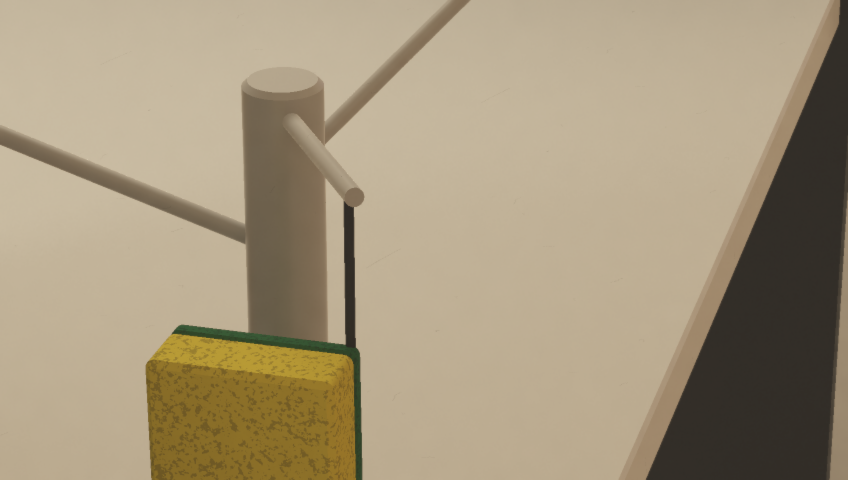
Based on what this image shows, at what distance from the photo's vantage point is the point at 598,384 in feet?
4.385

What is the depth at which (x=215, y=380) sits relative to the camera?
89.8cm

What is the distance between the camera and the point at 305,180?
0.980 m

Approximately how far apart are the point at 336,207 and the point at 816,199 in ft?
1.592

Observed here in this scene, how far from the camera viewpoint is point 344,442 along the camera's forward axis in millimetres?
906

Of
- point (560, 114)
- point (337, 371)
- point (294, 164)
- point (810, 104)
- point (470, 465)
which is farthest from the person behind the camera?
point (810, 104)

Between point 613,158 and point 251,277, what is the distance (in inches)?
23.76

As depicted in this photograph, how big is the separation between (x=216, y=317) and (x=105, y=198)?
0.516 ft

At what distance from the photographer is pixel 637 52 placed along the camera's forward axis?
1.725 metres

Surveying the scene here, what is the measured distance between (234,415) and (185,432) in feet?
0.060

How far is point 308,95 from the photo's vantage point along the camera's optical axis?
0.969 meters

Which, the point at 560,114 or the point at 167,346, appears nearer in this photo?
the point at 167,346

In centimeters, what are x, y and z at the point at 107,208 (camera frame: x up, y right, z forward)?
(1.6, -16.4, 151.9)

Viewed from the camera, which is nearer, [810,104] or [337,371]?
[337,371]

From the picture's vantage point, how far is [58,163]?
1.010 meters

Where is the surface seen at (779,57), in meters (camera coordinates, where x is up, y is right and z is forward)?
(0.107, 0.208, 1.717)

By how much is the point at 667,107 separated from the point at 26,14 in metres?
0.408

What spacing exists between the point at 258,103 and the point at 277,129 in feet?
0.035

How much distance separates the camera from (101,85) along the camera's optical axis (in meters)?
1.678

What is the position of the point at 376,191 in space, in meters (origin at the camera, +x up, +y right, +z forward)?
(0.025, -0.025, 1.538)

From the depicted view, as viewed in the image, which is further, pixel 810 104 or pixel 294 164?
pixel 810 104

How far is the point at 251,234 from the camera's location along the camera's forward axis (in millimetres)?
992

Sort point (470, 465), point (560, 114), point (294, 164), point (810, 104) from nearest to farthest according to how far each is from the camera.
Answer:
point (294, 164) → point (470, 465) → point (560, 114) → point (810, 104)
